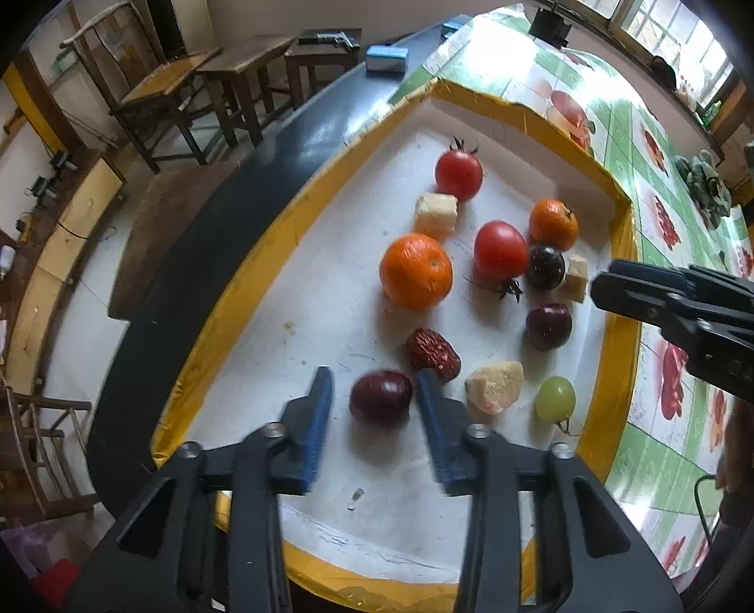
**With left and right reversed by mistake, which of the dark red plum or the green grape near (555,399) would be picked as 'the one on the left'?**
the green grape

**To get the green grape near (555,399) sliding toward the red date, which side of it do I hit, left or right, camera view?**
right

**Relative to the pale fruit chunk, is steering to the left a move toward or away from it?**
away from

**Were the pale fruit chunk exchanged with an item placed at the very middle of the picture, in which direction, left or right, would the pale fruit chunk be carried?**
left

